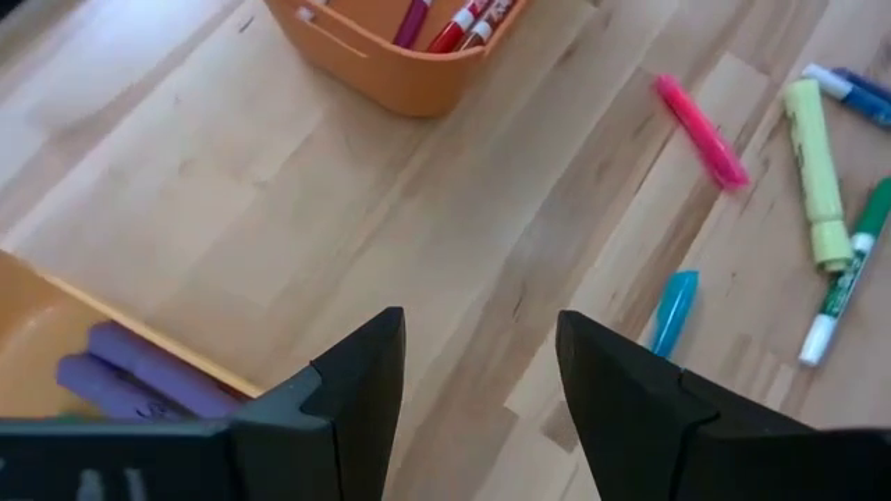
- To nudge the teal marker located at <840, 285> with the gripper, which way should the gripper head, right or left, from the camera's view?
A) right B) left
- A
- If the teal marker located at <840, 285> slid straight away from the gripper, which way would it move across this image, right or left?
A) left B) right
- B
